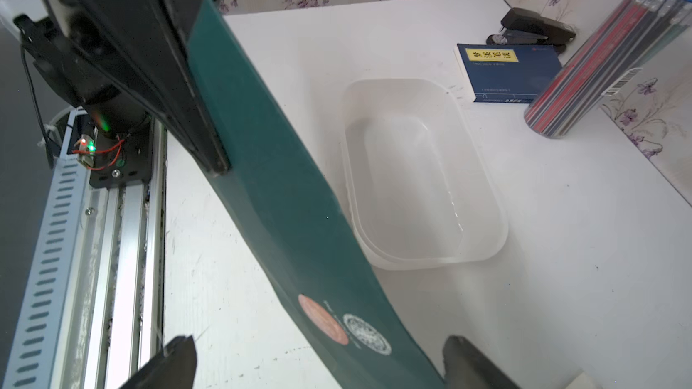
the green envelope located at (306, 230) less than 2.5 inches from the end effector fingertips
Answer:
Yep.
